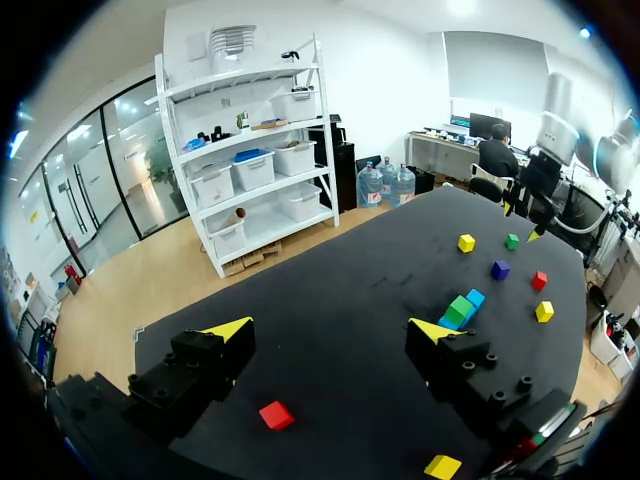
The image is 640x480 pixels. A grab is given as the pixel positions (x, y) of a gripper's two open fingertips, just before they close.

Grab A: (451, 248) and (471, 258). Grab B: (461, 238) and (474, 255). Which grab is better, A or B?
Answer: B

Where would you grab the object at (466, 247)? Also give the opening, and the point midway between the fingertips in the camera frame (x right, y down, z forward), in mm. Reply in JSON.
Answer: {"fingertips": [[455, 242], [475, 251]], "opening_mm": 57, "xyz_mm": [335, 6, 443]}

